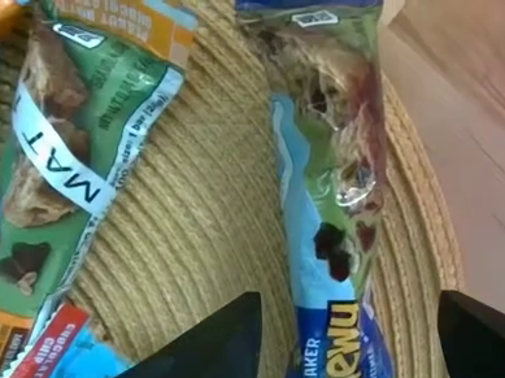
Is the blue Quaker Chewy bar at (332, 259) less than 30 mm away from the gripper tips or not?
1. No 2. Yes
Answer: 2. Yes
